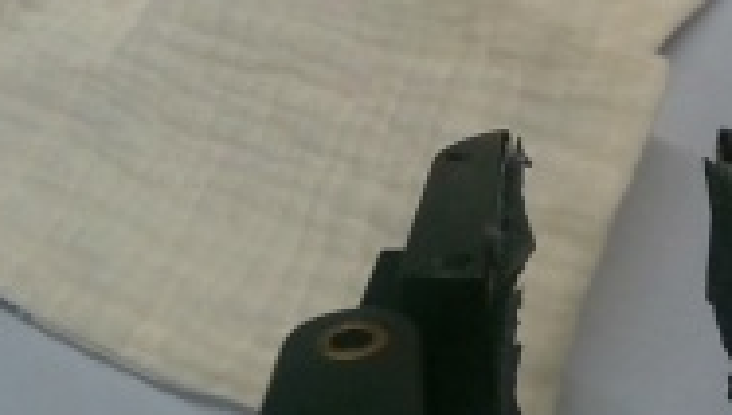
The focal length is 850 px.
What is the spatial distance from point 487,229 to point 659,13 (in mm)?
139

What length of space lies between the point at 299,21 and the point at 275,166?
42mm

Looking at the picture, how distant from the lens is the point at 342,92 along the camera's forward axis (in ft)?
0.692

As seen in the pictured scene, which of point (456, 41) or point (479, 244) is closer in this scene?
point (479, 244)

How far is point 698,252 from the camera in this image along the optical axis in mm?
165

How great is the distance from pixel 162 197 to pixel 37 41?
0.252ft

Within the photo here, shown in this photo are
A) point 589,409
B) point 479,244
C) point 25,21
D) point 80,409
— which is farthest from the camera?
point 25,21

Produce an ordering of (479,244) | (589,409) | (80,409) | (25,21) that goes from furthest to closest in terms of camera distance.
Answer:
(25,21) > (80,409) > (589,409) > (479,244)

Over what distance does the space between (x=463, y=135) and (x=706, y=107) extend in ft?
0.182

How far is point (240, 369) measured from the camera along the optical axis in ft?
0.604

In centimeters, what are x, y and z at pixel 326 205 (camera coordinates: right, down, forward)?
(-0.8, -0.1, 19.8)

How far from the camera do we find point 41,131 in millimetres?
240

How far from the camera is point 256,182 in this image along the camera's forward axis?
0.208 m

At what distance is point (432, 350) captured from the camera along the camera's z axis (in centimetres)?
7.6

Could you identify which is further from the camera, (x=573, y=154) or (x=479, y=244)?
(x=573, y=154)

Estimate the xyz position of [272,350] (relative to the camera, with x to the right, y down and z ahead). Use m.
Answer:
(-0.018, 0.029, 0.184)

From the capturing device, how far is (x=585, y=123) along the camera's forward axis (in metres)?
0.184

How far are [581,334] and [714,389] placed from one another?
0.027 metres

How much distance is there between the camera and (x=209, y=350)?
0.189m

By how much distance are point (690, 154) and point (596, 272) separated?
0.034m

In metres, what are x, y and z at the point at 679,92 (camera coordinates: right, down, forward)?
(0.071, -0.026, 0.185)

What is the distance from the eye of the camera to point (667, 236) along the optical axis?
169mm

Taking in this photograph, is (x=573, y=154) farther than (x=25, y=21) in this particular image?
No
